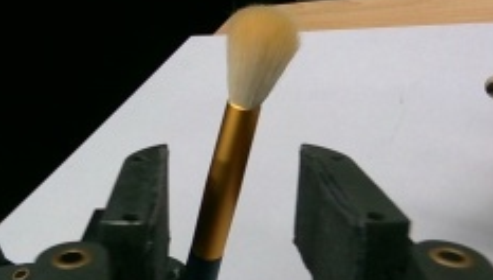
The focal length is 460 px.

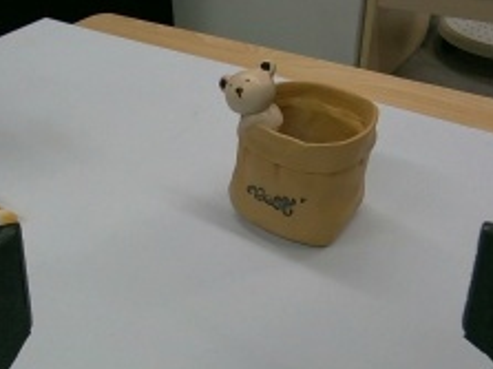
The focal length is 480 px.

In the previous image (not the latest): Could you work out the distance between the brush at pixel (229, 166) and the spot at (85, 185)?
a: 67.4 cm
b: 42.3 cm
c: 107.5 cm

b

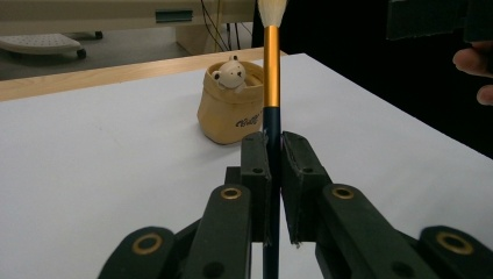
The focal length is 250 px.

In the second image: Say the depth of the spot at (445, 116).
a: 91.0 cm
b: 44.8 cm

b

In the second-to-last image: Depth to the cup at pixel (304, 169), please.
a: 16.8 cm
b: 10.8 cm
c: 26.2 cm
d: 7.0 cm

c

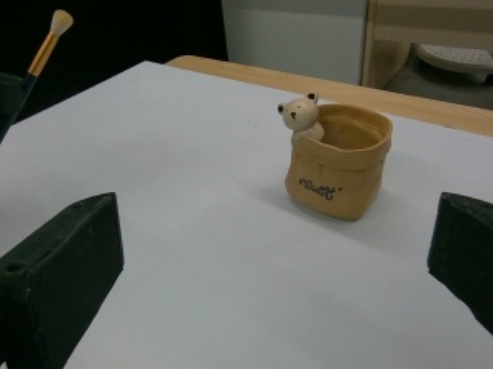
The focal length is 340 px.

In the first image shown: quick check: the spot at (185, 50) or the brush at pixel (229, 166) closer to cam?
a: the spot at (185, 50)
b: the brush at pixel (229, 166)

b

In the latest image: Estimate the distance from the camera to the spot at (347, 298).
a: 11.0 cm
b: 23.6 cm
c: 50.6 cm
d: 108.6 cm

b

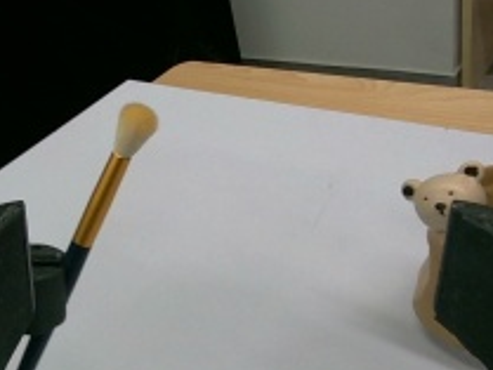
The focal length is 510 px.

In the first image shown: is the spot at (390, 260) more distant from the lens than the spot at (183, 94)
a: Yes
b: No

b

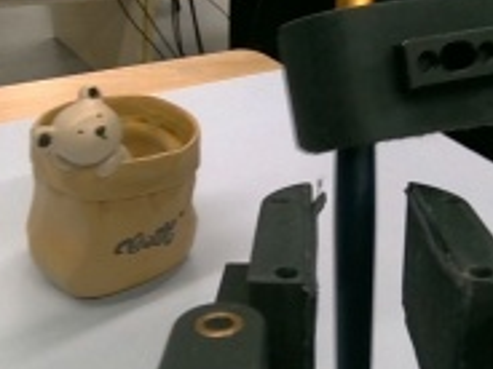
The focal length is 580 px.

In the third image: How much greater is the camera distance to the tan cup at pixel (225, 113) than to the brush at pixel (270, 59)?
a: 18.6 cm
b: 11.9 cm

a

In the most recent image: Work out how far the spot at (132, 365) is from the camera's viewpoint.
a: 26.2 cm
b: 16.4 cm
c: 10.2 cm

a

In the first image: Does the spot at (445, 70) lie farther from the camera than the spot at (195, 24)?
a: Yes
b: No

b

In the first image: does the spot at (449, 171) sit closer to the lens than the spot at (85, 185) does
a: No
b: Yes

b

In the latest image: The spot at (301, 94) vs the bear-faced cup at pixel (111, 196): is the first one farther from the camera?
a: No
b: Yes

a

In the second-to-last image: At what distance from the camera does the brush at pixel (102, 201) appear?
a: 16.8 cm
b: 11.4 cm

a

